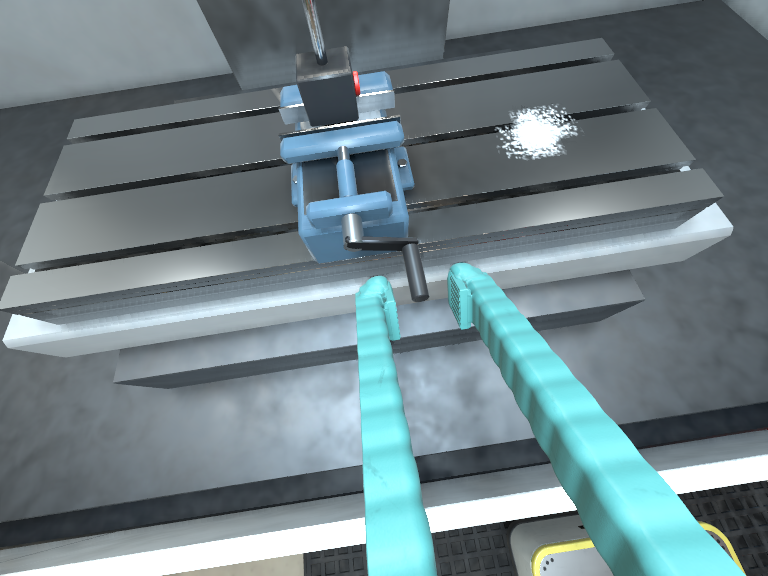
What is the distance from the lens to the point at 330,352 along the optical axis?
56.1cm

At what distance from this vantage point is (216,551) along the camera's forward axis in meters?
0.361

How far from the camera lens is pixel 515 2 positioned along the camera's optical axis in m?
1.045

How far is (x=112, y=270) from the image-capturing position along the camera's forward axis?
1.341 ft

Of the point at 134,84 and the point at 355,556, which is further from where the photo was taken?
the point at 134,84

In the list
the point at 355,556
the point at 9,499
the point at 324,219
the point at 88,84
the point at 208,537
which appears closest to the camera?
the point at 324,219

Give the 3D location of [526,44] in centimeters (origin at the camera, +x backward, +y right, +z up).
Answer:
(-108.3, 52.9, 90.4)

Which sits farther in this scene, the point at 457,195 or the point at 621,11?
the point at 621,11

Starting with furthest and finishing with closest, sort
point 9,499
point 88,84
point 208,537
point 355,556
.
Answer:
point 88,84 > point 355,556 > point 9,499 > point 208,537

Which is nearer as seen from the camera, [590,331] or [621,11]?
[590,331]

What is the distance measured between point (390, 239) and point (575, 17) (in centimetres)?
146.9

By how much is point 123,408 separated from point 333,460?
49.4cm

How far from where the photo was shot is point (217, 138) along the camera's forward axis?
0.501 meters

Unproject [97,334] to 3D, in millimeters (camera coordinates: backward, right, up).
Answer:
(-471, -462, -75)

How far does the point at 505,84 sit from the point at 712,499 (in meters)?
1.512

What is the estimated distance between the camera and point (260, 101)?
20.99 inches

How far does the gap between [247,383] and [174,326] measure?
0.770 feet

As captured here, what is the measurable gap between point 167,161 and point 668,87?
143.9cm

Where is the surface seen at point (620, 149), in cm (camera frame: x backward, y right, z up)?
(-43.9, 35.6, 20.9)

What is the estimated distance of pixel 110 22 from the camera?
940 millimetres

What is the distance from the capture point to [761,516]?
3.242ft

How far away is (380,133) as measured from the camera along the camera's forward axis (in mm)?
345

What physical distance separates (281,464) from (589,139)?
80.2 cm
